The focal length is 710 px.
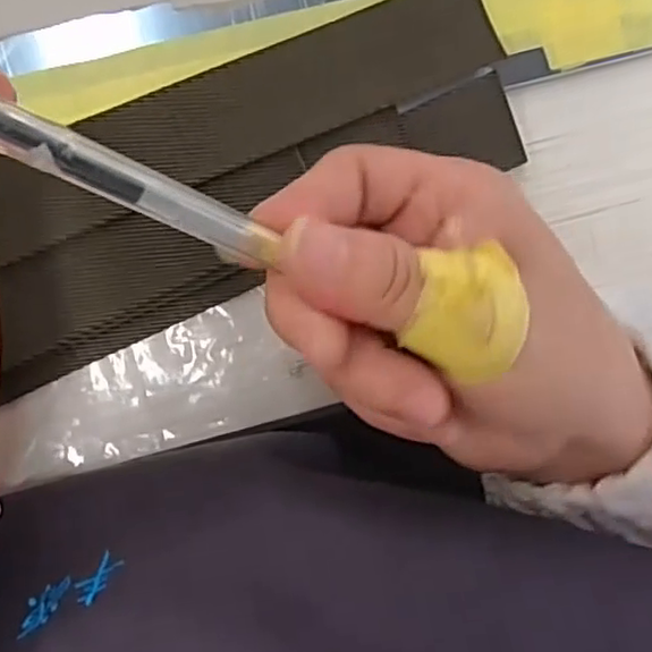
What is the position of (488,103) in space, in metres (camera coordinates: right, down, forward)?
(0.055, -0.078, 0.255)

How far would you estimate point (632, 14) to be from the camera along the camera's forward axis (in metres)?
0.263

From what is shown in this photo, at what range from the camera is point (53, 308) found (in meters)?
0.236

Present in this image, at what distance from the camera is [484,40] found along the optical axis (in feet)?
0.825

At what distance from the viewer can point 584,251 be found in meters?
0.275

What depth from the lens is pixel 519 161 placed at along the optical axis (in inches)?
10.31

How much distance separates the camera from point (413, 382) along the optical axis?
173mm

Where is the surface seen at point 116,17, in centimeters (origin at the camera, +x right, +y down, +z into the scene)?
(-7.3, -10.6, 23.6)

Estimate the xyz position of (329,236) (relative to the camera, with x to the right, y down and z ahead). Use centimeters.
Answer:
(0.0, -2.0, 16.0)

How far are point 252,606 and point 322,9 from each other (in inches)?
7.50

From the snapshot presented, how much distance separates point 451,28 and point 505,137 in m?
0.042

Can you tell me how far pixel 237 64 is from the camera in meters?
0.241

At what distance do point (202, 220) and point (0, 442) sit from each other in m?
0.142

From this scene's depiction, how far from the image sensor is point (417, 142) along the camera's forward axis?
0.253 meters

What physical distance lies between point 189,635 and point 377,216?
0.112m

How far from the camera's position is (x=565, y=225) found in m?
0.272
